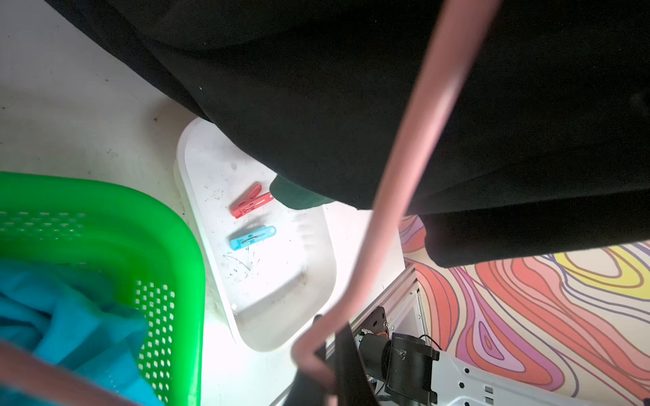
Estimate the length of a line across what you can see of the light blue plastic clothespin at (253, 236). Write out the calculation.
Actual size ~ 5.8 cm
Endpoints: (230, 246), (275, 228)
Apparent size = sqrt((275 - 230)**2 + (246 - 228)**2) = 48 px
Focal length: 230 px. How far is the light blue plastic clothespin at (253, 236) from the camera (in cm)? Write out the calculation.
Distance = focal length * actual size / apparent size = 230 * 5.8 / 48 = 27.8 cm
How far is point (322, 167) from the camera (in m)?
0.143
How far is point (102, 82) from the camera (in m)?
0.217
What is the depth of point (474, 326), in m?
0.579
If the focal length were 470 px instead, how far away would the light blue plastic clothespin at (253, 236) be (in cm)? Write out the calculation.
Distance = focal length * actual size / apparent size = 470 * 5.8 / 48 = 56.8 cm
